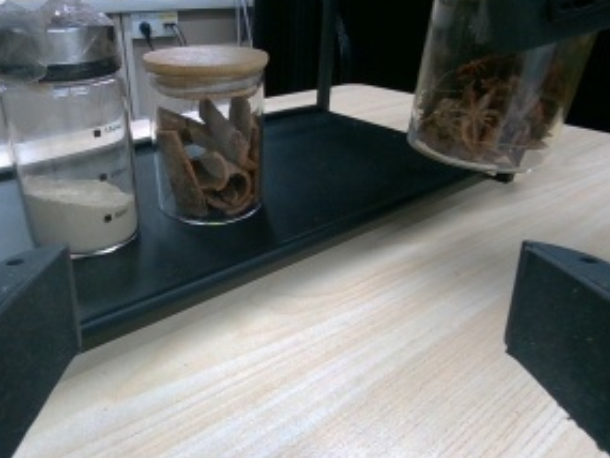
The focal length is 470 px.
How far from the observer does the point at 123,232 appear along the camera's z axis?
0.752 feet

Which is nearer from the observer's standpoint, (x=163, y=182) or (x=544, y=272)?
(x=544, y=272)

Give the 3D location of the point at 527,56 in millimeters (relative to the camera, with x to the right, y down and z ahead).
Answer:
(84, -66, 186)

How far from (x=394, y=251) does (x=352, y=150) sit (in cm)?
14.0

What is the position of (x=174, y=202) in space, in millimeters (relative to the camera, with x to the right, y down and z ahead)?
(-75, -15, 260)

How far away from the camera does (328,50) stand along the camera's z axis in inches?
17.93

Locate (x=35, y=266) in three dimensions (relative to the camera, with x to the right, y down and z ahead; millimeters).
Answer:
(-41, 6, 66)

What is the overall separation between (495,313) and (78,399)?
0.179 meters

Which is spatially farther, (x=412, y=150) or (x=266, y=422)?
(x=412, y=150)

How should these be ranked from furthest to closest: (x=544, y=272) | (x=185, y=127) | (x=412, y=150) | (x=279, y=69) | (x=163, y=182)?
(x=279, y=69) → (x=412, y=150) → (x=163, y=182) → (x=185, y=127) → (x=544, y=272)

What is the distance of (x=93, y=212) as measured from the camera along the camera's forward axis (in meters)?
0.211

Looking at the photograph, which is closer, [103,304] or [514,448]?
[514,448]

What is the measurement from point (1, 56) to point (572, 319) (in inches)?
8.23

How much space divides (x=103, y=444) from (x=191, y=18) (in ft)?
5.640

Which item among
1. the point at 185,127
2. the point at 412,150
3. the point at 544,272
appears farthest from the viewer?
the point at 412,150

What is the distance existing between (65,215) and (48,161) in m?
0.027

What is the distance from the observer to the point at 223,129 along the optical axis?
23.9cm

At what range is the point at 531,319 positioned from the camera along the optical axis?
8.3 cm

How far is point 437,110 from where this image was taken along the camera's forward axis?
0.212 m

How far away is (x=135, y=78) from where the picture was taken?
5.137 ft

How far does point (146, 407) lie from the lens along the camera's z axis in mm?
159

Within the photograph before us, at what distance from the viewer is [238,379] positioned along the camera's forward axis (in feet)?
0.569

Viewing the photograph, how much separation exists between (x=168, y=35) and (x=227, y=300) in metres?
1.596
